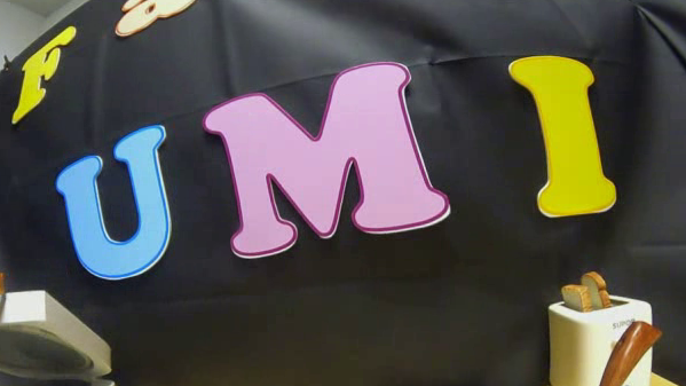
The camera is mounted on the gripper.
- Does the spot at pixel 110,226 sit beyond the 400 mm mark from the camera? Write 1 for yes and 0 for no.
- 1
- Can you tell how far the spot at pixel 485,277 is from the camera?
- Roughly 553 mm.
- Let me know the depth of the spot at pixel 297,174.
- Roughly 600 mm.
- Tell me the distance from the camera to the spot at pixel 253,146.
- Roughly 616 mm.
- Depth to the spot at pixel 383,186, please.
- Roughly 583 mm.
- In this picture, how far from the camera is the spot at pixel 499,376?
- Roughly 527 mm.
